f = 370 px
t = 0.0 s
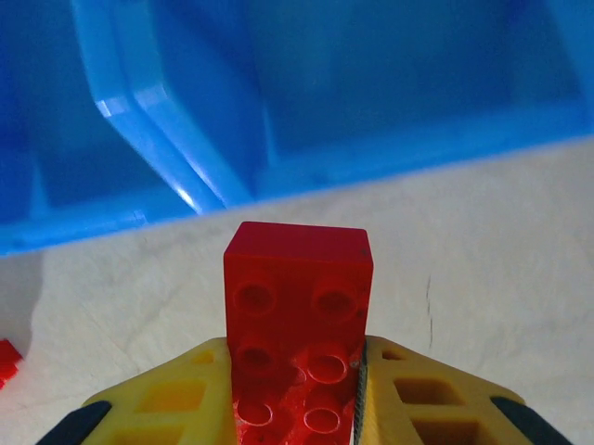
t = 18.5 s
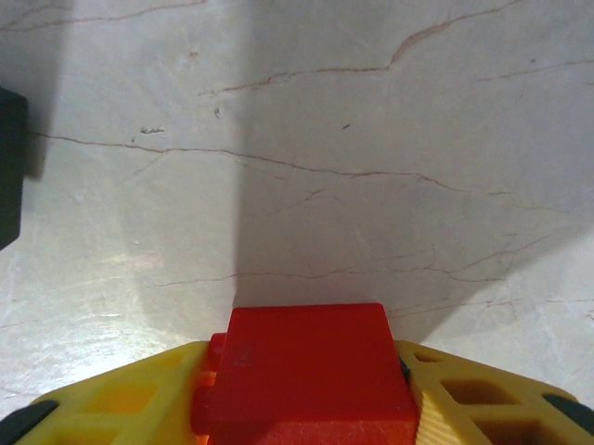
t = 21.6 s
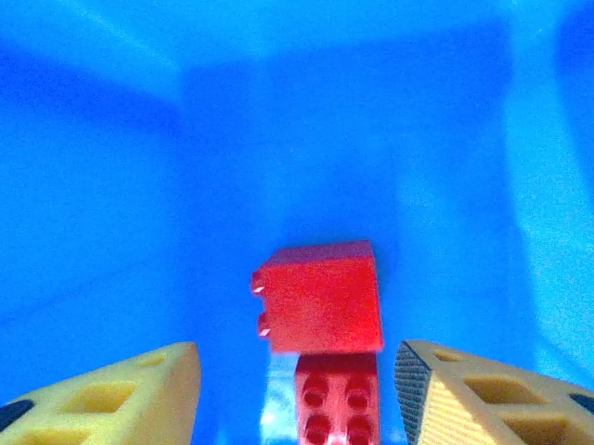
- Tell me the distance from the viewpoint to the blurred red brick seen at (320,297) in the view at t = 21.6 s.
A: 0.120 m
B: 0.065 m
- A
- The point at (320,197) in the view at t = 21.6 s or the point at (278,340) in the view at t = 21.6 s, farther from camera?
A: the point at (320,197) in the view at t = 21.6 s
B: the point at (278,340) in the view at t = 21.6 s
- A
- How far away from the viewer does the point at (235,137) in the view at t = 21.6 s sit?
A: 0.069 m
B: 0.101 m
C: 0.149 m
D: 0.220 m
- C
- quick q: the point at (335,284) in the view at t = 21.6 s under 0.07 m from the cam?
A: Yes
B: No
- B
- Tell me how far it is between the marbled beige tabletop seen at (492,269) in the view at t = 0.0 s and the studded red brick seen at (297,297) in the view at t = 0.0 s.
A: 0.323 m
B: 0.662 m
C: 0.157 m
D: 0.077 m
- C
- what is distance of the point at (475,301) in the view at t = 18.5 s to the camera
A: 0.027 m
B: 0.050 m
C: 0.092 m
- C
